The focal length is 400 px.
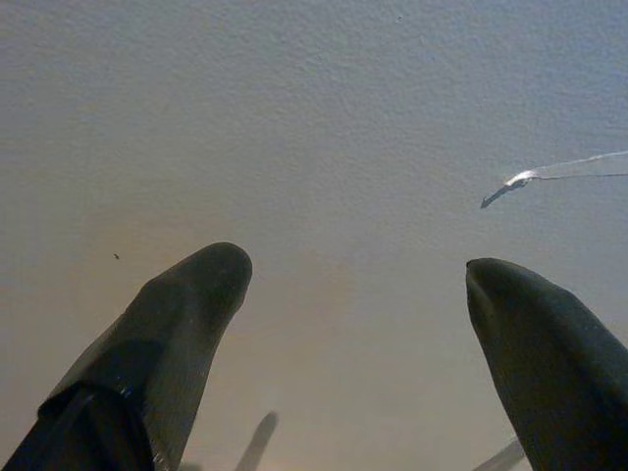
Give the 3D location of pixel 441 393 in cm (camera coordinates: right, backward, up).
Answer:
(8.8, -28.3, -11.3)

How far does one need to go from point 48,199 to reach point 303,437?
26.3 cm

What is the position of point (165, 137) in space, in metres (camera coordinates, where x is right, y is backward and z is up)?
(-0.058, -0.152, 0.037)

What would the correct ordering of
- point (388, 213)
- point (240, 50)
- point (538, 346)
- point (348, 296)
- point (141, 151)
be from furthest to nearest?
point (348, 296), point (388, 213), point (141, 151), point (240, 50), point (538, 346)

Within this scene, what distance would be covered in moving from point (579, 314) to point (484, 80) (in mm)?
101

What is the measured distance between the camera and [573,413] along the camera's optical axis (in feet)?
0.205

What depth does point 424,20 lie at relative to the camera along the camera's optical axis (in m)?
0.129

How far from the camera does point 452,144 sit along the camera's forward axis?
0.159 metres

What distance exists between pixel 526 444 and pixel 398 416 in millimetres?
253

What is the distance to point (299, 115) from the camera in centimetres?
15.0

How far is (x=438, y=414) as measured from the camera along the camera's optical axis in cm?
30.5

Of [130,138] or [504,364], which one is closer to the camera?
[504,364]

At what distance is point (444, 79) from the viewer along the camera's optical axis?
5.60 inches

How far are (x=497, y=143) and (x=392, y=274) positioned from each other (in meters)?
0.080

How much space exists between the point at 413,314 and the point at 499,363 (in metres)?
0.142

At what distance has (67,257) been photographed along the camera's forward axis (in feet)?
0.620

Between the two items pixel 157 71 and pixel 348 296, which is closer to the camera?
pixel 157 71

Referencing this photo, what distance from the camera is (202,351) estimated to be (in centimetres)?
7.8

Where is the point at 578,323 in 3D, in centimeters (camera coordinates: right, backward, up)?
(4.4, -6.7, -1.5)

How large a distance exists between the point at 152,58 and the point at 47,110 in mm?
45

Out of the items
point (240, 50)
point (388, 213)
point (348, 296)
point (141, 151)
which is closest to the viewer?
point (240, 50)

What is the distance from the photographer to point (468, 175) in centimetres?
16.9

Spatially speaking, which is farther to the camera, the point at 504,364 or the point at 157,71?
the point at 157,71
